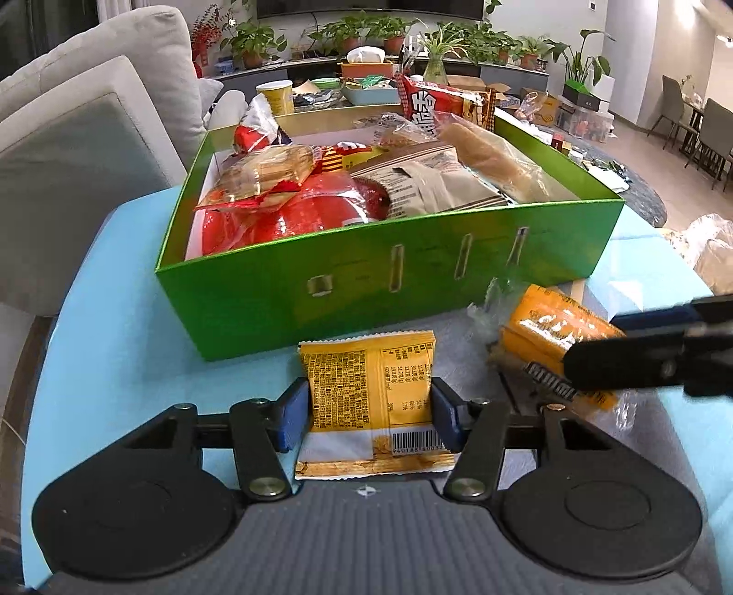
Q1. I want to know how far the green box at x=366, y=283 is from the camera. Answer in metres.
A1. 0.168 m

Q2. please estimate depth for the small yellow packet at x=366, y=389
Answer in metres.
A2. 0.144 m

Q3. Tell me: the blue worktop at x=114, y=320 or the point at x=262, y=49, which is nearer the camera?
A3. the blue worktop at x=114, y=320

Q4. In this photo, does the point at x=488, y=283 lie less than 0.4 m from the point the shot was taken from? Return a boolean.
A4. true

Q5. Please give distance of the blue worktop at x=114, y=320 from the small yellow packet at x=366, y=389. Answer in metres.
A5. 0.189 m

Q6. Tell me how far into the scene the point at x=597, y=69 sits, measured from the camera. Answer in metres.
A6. 1.791 m

Q7. Nearer to camera: the point at x=479, y=429, or the point at x=403, y=159?
A7. the point at x=479, y=429

Q8. depth of the point at x=498, y=138
Answer in metres.
A8. 0.219 m

